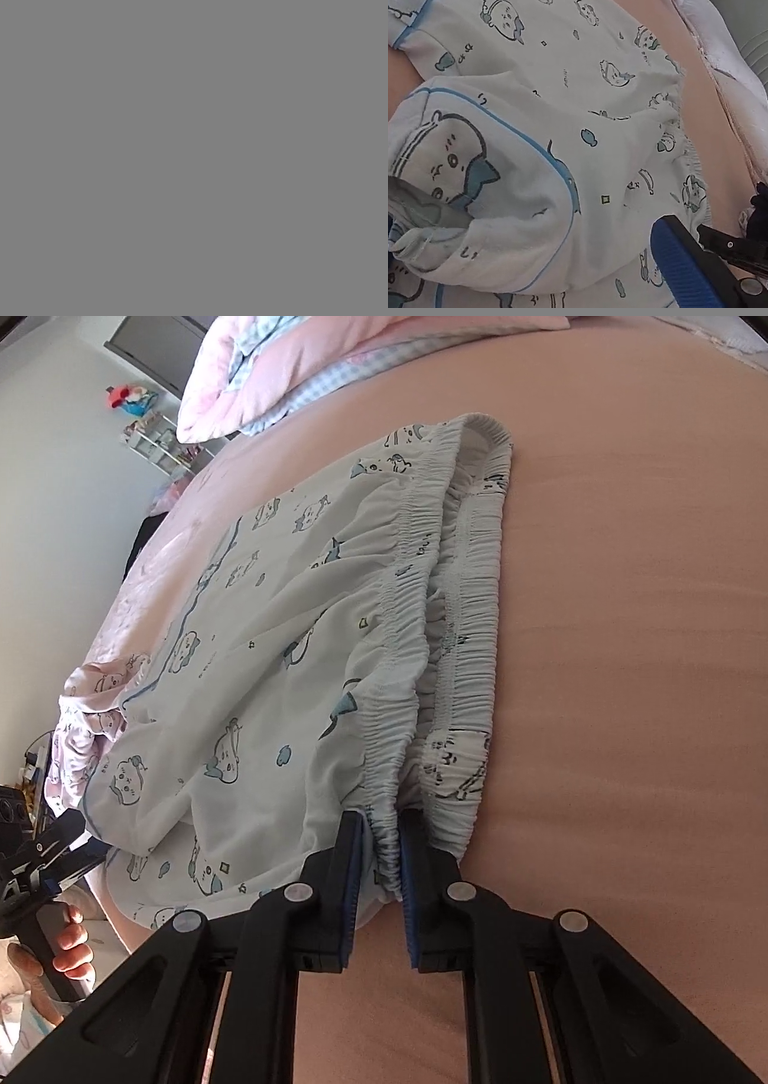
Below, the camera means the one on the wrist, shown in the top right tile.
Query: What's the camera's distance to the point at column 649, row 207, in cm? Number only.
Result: 22
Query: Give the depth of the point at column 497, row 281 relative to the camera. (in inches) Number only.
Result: 4
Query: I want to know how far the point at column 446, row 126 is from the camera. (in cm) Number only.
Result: 10
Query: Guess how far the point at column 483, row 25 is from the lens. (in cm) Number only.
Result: 18
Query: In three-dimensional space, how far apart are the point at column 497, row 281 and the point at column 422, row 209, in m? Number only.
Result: 0.03
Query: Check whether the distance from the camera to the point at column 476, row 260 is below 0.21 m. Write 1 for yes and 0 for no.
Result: 1
